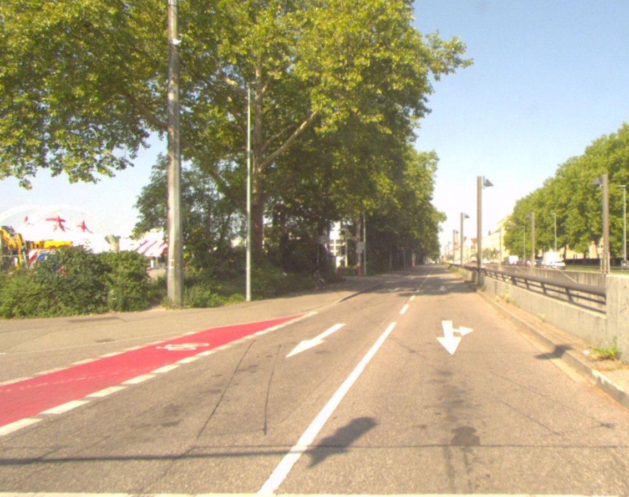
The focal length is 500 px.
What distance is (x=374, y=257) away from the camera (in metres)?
60.1

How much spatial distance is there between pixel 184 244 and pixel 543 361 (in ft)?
53.1

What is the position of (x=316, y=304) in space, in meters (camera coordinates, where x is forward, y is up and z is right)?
(20.67, -2.30, 0.24)

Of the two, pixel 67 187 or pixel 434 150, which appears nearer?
pixel 67 187

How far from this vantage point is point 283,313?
58.0ft

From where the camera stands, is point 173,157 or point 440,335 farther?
point 173,157

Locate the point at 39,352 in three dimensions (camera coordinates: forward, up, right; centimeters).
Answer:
(1189, -223, -564)

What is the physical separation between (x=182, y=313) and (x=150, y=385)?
9944 mm

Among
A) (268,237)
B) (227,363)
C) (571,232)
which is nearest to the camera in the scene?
(227,363)

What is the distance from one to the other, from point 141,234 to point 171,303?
439 centimetres

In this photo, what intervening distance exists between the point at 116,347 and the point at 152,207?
9.81m

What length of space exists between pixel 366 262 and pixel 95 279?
120ft

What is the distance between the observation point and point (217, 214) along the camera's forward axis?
2175cm

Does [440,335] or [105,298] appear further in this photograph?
[105,298]

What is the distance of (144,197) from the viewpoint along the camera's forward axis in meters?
21.3

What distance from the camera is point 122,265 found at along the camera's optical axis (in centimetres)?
1791

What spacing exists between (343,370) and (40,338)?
8.93m

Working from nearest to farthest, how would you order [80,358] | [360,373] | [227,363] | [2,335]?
[360,373] < [227,363] < [80,358] < [2,335]

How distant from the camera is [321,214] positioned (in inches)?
1342

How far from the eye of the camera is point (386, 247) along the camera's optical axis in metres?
75.2

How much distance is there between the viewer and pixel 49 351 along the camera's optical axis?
11997 millimetres

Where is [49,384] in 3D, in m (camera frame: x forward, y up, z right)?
(8.40, -2.06, -3.85)

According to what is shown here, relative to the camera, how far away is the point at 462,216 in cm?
5411
